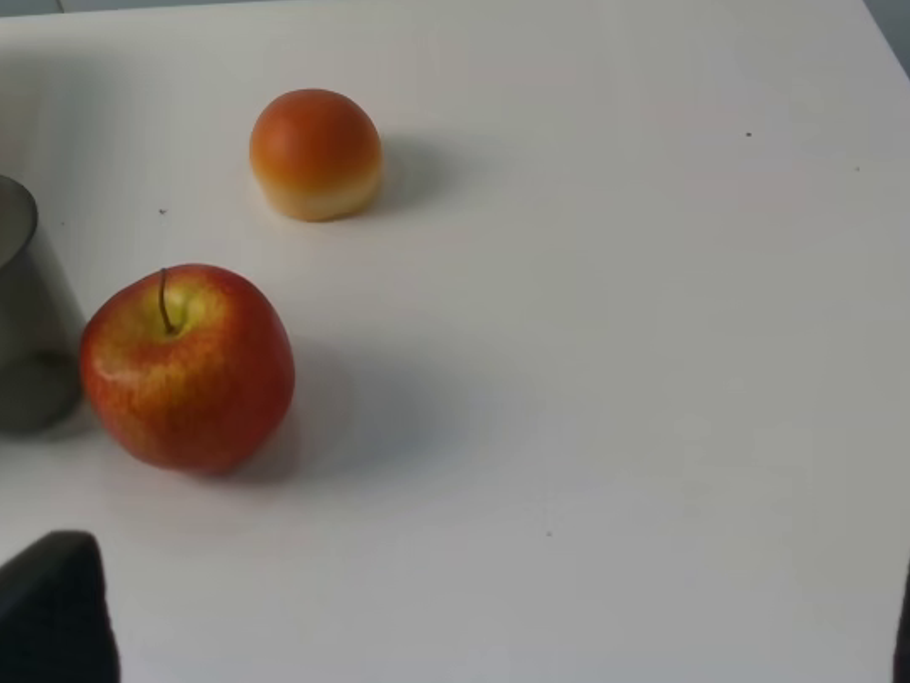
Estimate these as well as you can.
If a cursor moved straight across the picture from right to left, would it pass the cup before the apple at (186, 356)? no
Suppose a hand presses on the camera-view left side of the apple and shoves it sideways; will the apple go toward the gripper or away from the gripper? toward the gripper
